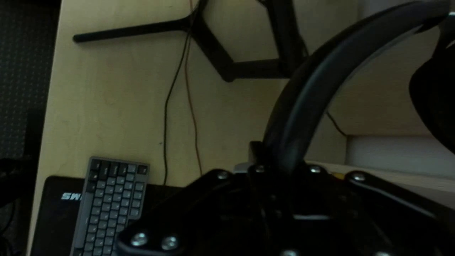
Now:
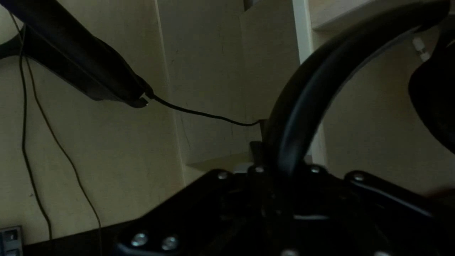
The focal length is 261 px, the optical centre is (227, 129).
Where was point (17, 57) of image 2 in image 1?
[186, 33]
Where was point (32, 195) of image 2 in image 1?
[161, 143]
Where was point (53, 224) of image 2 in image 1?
[168, 173]
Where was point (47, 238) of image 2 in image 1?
[162, 183]
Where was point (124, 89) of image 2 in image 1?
[297, 65]
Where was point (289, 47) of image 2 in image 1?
[402, 73]
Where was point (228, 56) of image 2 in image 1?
hidden
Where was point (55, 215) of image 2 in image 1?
[172, 165]
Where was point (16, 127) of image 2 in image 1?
[167, 85]
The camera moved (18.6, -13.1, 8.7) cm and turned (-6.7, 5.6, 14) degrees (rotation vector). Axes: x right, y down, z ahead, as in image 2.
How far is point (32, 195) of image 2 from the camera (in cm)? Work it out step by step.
In image 1: (161, 143)
Lens distortion: small
With the camera's turn undone = (161, 143) rotated by (6.7, -5.6, -14) degrees = (135, 132)
Shift in x = 135 - 32 = 103 px
Pixels from centre = 135 - 227 = -92 px
Depth = (focal length × move right - pixels from centre × move ahead) / shift = (261 × 18.6 - (-92) × 8.7) / 103 = (4854.6 - (-800.4)) / 103 = 5655 / 103 = 54.9 cm
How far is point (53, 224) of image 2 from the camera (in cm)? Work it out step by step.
In image 1: (168, 173)
Lens distortion: small
With the camera's turn undone = (168, 173) rotated by (6.7, -5.6, -14) degrees = (151, 159)
Shift in x = 151 - 53 = 98 px
Pixels from centre = 151 - 227 = -76 px
Depth = (focal length × move right - pixels from centre × move ahead) / shift = (261 × 18.6 - (-76) × 8.7) / 98 = (4854.6 - (-661.2)) / 98 = 5515.8 / 98 = 56.3 cm
